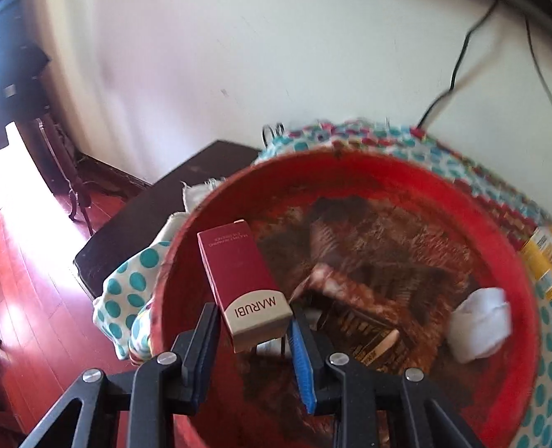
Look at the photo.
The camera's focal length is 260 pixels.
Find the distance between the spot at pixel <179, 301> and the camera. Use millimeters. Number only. 159
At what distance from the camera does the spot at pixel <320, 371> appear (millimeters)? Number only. 70
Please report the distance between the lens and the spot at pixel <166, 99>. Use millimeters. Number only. 684
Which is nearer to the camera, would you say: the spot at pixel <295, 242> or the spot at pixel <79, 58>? spot at pixel <295, 242>
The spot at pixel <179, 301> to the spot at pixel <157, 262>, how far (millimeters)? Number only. 146
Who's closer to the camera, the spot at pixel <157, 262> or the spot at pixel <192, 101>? spot at pixel <157, 262>
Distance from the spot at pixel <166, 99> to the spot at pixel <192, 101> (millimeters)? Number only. 124
